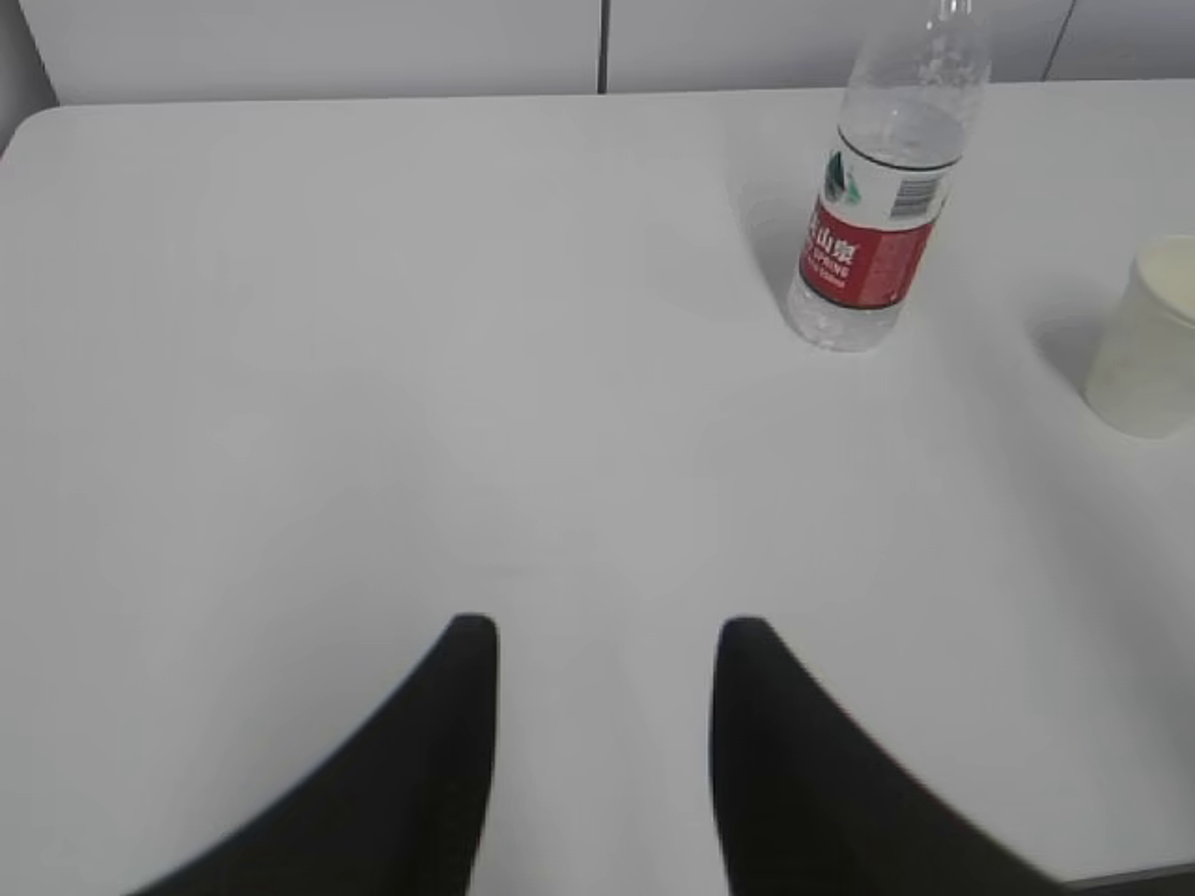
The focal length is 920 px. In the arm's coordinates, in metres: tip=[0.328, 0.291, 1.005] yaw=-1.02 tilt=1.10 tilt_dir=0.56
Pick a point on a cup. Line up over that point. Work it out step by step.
Cup: at (1147, 340)
Where the gripper would land: below the picture
Error right in the picture ≈ 0.259 m
Error up in the picture ≈ 0.272 m
Picture right, in the arm's axes = (cos(yaw), sin(yaw)) = (cos(-1.02), sin(-1.02)) = (0.523, -0.852)
Picture up, in the arm's axes = (-sin(yaw), cos(yaw)) = (0.852, 0.523)
Move = error right · picture right + error up · picture up = 0.259 · (0.523, -0.852) + 0.272 · (0.852, 0.523) = (0.367, -0.078) m
Target = tip + move = (0.328, 0.291) + (0.367, -0.078) = (0.695, 0.213) m
Distance to move = √(0.367² + (-0.078)²) = 0.375 m
Lined up to begin with (within 0.02 m)? 0.375 ≥ 0.02, so no
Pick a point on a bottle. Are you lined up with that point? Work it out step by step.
Bottle: at (880, 206)
Where the gripper would land: below the picture
Error right in the picture ≈ 0.129 m
Error up in the picture ≈ 0.315 m
Picture right, in the arm's axes = (cos(yaw), sin(yaw)) = (cos(-1.02), sin(-1.02)) = (0.523, -0.852)
Picture up, in the arm's axes = (-sin(yaw), cos(yaw)) = (0.852, 0.523)
Move = error right · picture right + error up · picture up = 0.129 · (0.523, -0.852) + 0.315 · (0.852, 0.523) = (0.336, 0.055) m
Target = tip + move = (0.328, 0.291) + (0.336, 0.055) = (0.664, 0.346) m
Distance to move = √(0.336² + 0.055²) = 0.340 m
Lined up (within 0.02 m)? 0.340 ≥ 0.02, so no
